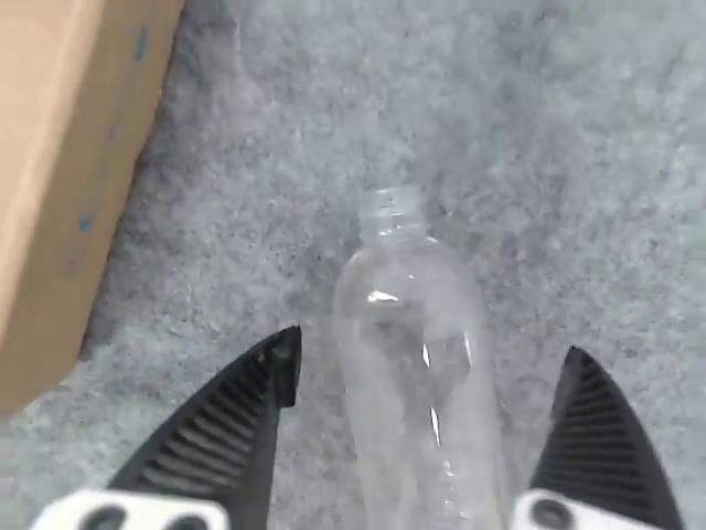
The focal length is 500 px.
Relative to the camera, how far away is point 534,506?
0.246ft

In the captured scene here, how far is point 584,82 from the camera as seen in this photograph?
16.4 centimetres

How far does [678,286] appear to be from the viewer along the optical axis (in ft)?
0.572

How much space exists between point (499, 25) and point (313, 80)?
61 mm

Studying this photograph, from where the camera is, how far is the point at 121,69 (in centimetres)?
11.3

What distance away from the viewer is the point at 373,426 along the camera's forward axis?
162 millimetres

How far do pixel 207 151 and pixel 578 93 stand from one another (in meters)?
0.120

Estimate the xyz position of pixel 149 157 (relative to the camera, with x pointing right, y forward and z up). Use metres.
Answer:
(-0.063, 0.148, 0.032)

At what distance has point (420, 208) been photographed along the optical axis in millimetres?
160

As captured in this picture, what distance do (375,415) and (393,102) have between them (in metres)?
0.100

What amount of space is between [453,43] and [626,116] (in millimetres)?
63

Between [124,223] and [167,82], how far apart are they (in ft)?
0.143

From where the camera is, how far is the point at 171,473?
3.27 inches

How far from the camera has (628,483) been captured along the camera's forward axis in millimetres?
81

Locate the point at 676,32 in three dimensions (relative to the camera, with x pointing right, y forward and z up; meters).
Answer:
(0.105, 0.167, 0.078)

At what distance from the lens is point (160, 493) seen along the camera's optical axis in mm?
80

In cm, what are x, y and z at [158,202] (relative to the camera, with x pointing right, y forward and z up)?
(-6.1, 15.0, 1.9)

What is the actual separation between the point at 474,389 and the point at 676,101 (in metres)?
0.119
